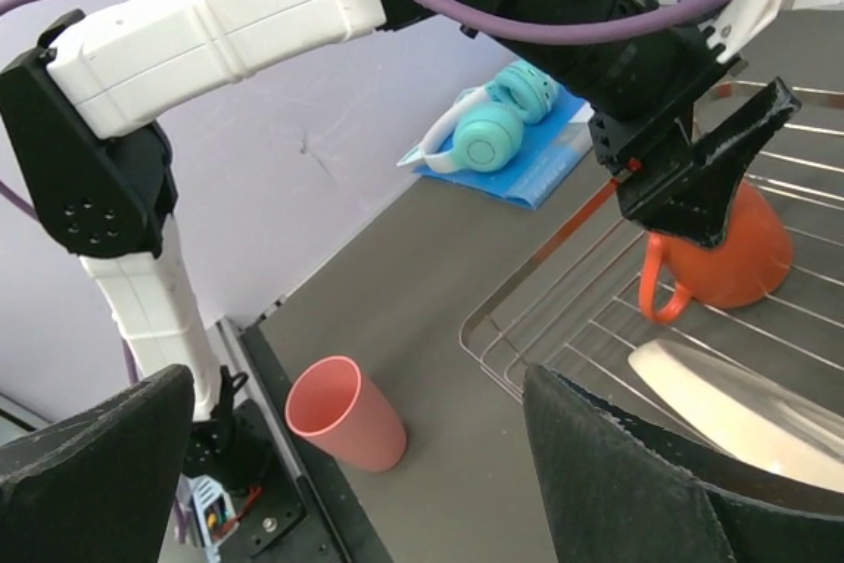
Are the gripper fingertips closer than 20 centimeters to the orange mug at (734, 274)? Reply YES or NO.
NO
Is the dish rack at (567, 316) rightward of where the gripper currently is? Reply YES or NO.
YES
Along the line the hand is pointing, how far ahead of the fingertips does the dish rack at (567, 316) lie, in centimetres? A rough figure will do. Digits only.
25
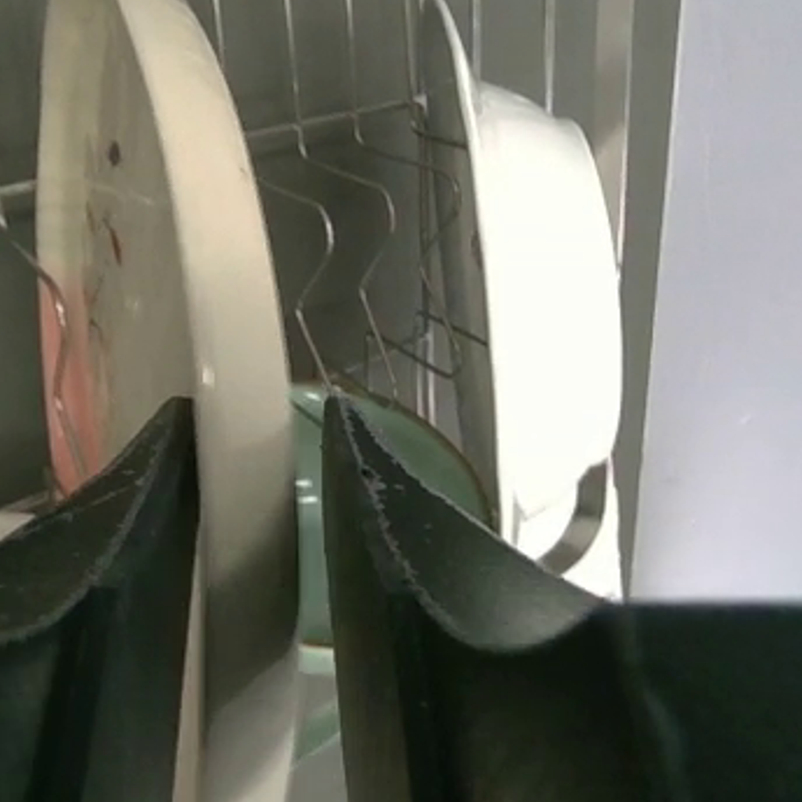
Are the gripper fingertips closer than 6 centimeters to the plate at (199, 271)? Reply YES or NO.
YES
